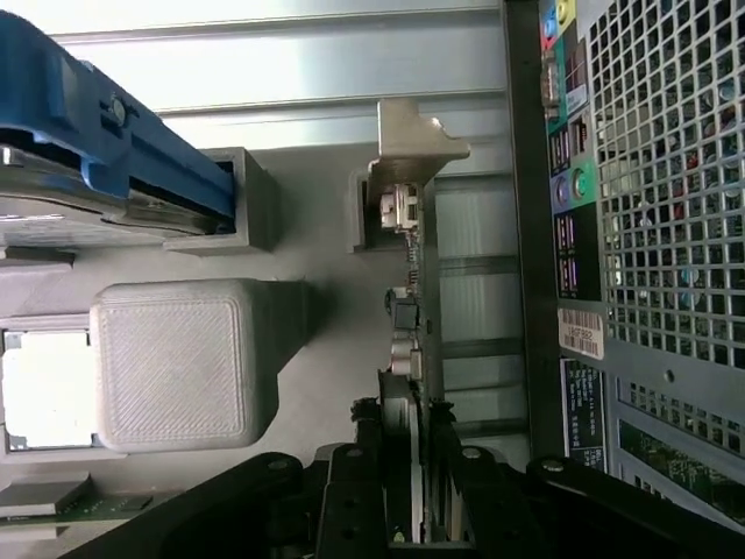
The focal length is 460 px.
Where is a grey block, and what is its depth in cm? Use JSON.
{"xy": [174, 360], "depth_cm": 7.5}
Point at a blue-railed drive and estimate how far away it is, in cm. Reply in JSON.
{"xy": [116, 139], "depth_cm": 9.3}
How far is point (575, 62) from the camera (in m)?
0.171
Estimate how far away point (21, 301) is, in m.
0.214
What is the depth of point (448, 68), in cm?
21.6
